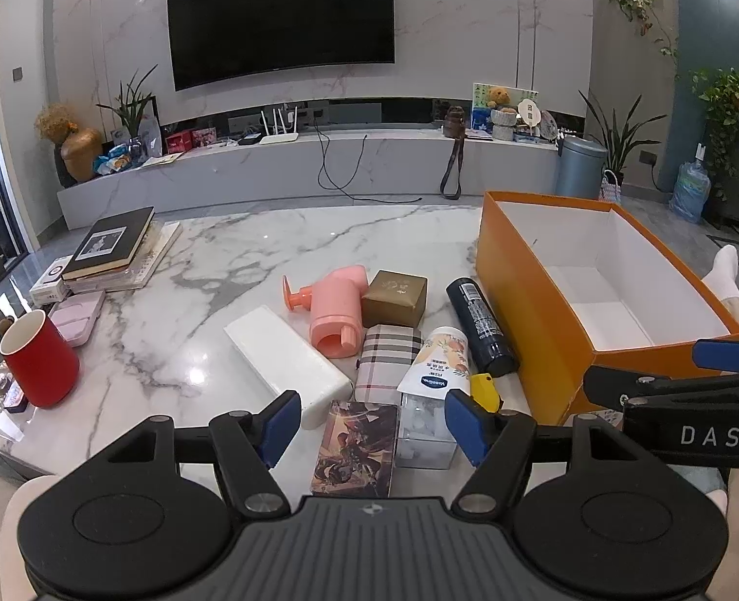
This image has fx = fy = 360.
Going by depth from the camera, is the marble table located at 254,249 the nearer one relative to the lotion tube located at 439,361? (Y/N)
N
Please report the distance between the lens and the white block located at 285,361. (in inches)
13.0
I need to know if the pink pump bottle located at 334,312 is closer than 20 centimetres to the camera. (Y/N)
N
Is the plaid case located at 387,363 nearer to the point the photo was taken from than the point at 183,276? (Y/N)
Y
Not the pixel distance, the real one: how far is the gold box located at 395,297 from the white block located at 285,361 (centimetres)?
13.1
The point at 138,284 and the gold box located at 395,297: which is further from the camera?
point at 138,284
